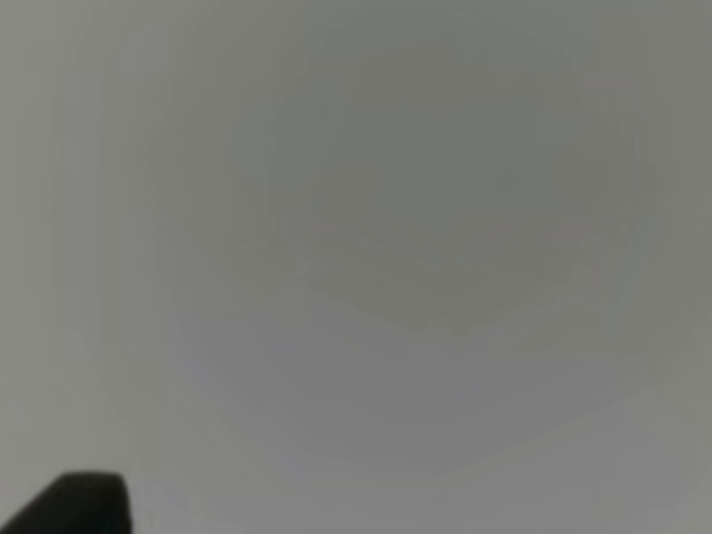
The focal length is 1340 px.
**How far away does the spot at pixel (424, 98) sit from the point where this was shot?**
38.5 cm

**How far away does the spot at pixel (395, 87) sit from the point where this was shot?**
38.7 cm

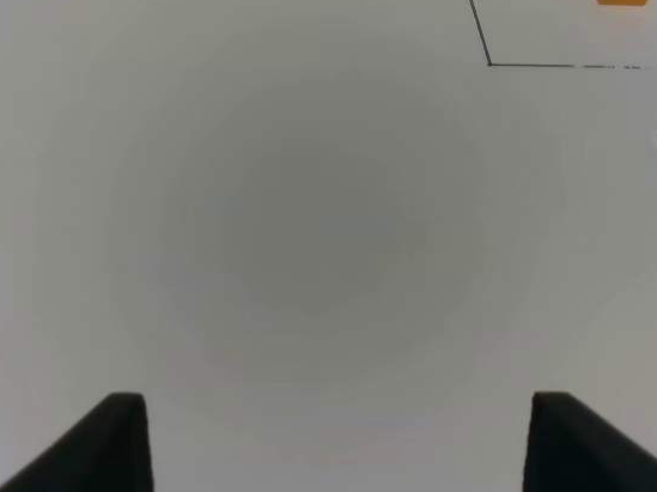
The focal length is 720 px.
**How far away does the spot at pixel (166, 382) sit from the point where this was shot?**
31.7 cm

**How far away does the spot at pixel (62, 366) sit from the point where this was shot?**
31.7 cm

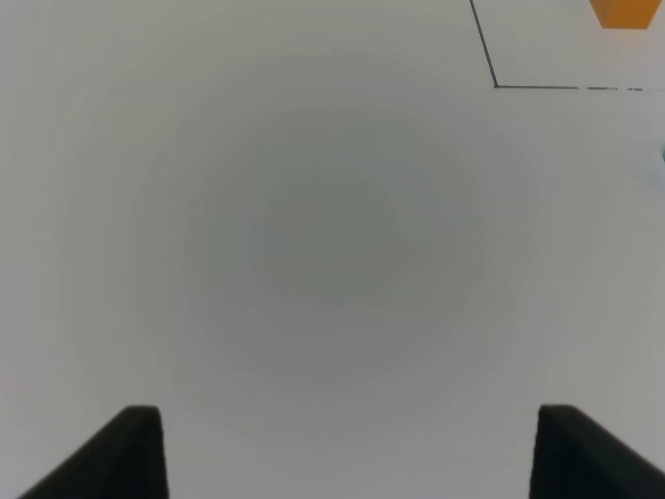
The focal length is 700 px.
**How far away does the spot at pixel (564, 479) sit from the point where this was shot?**
10.8 cm

**How far away does the spot at pixel (170, 260) sit from the point where this was shot?**
36.0 cm

